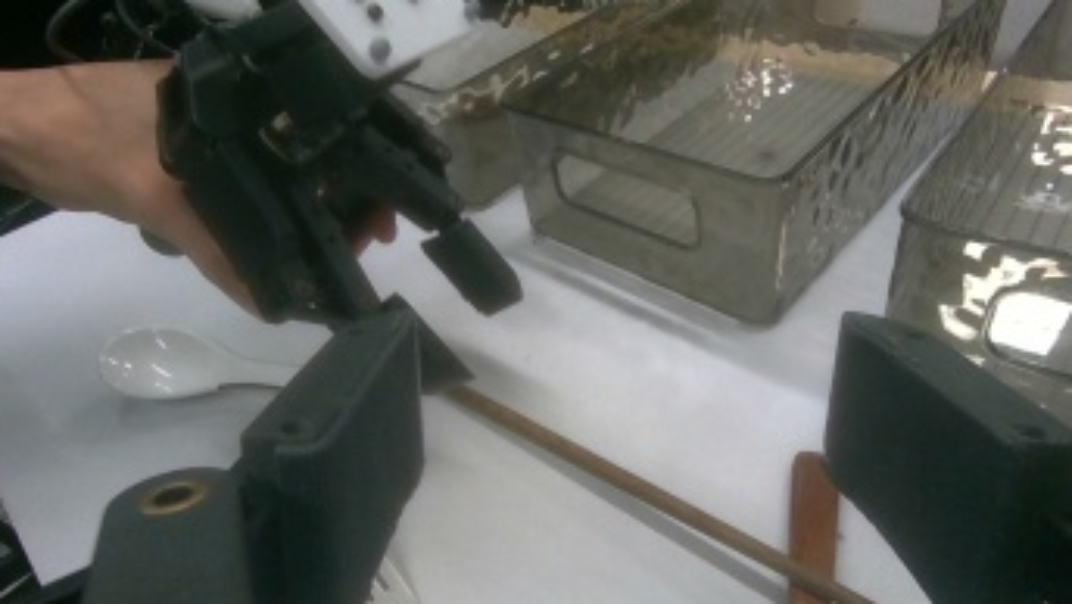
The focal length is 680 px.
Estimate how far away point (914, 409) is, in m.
0.08
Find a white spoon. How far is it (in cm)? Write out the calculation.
Pixel: (163, 362)
Edges: (101, 362), (269, 362)
Size in the image = 269 - 101 = 168 px
Actual size ≈ 7.9 cm
Distance from the camera = focal length * actual size / size in the image = 680 * 7.9 / 168 = 32.0 cm
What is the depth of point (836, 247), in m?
0.32
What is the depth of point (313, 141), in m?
0.22
